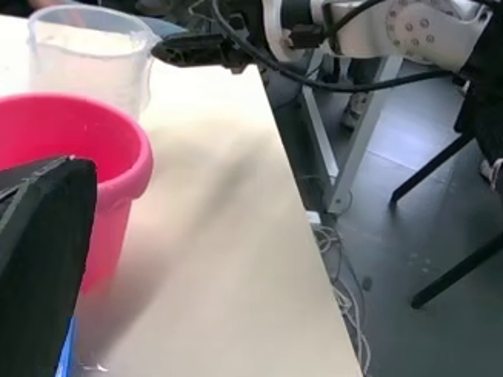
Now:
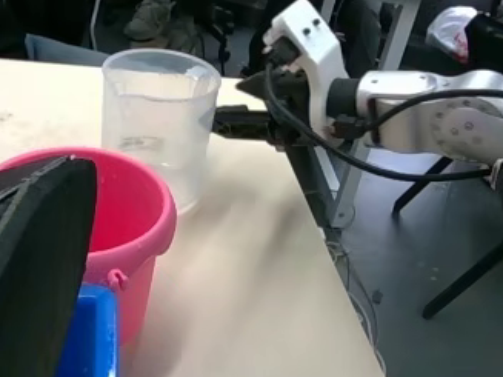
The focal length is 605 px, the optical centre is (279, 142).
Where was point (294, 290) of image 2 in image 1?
[268, 250]
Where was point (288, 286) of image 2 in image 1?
[262, 247]
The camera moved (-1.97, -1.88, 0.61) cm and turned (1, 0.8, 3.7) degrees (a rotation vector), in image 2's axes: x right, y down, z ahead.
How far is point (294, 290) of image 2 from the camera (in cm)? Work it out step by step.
In image 1: (268, 250)
Lens distortion: small
With the camera's turn undone = (268, 250) rotated by (-1, -0.8, -3.7) degrees = (267, 262)
Parallax in y = 262 − 290 = -28 px
Pixels from centre = 262 − 142 = 120 px
Depth = (focal length × move down − pixels from centre × move ahead) ÷ parallax = (605 × (-1.88) − 120 × 0.61) ÷ (-28) = (-1137.4 − 73.2) ÷ (-28) = -1210.6 ÷ (-28) = 43.2 cm
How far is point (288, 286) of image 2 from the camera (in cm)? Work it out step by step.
In image 1: (262, 247)
Lens distortion: small
With the camera's turn undone = (262, 247) rotated by (-1, -0.8, -3.7) degrees = (261, 259)
Parallax in x = 261 − 288 = -27 px
Pixels from centre = 261 − 279 = -18 px
Depth = (focal length × move right − pixels from centre × move ahead) ÷ parallax = (605 × (-1.97) − (-18) × 0.61) ÷ (-27) = (-1191.85 − (-10.98)) ÷ (-27) = -1180.87 ÷ (-27) = 43.7 cm
